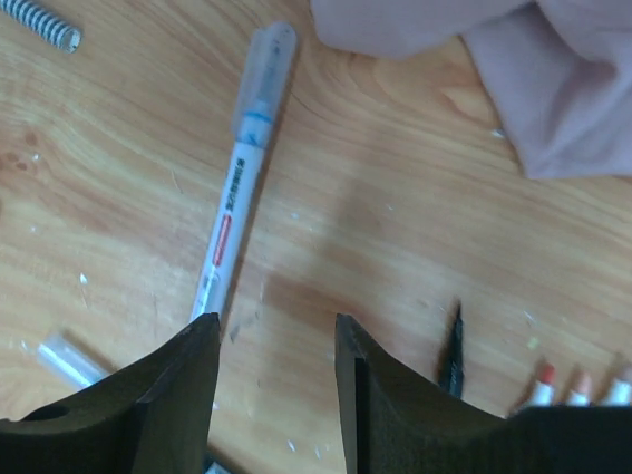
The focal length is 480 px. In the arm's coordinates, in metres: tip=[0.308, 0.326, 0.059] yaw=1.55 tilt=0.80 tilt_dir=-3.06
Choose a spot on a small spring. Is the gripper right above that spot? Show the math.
Small spring: at (68, 38)
Going straight down, the gripper lands at: (290, 309)
Offset right in the picture ≈ -0.083 m
Offset up in the picture ≈ 0.102 m
Picture right, in the arm's axes = (cos(yaw), sin(yaw)) = (cos(1.55), sin(1.55)) = (0.021, 1.000)
Picture up, in the arm's axes = (-sin(yaw), cos(yaw)) = (-1.000, 0.021)
Move = offset right × picture right + offset up × picture up = -0.083 × (0.021, 1.000) + 0.102 × (-1.000, 0.021) = (-0.104, -0.081) m
Target = tip + move = (0.308, 0.326) + (-0.104, -0.081) = (0.204, 0.245) m
Length of the move = √((-0.104)² + (-0.081)²) = 0.132 m
Lined up (within 0.02 m)? 0.132 ≥ 0.02, so no
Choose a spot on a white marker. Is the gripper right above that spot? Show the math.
White marker: at (271, 50)
Going straight down, the gripper lands at: (290, 309)
Offset right in the picture ≈ -0.006 m
Offset up in the picture ≈ 0.094 m
Picture right, in the arm's axes = (cos(yaw), sin(yaw)) = (cos(1.55), sin(1.55)) = (0.021, 1.000)
Picture up, in the arm's axes = (-sin(yaw), cos(yaw)) = (-1.000, 0.021)
Move = offset right × picture right + offset up × picture up = -0.006 × (0.021, 1.000) + 0.094 × (-1.000, 0.021) = (-0.094, -0.004) m
Target = tip + move = (0.308, 0.326) + (-0.094, -0.004) = (0.214, 0.322) m
Length of the move = √((-0.094)² + (-0.004)²) = 0.094 m
Lined up (within 0.02 m)? 0.094 ≥ 0.02, so no
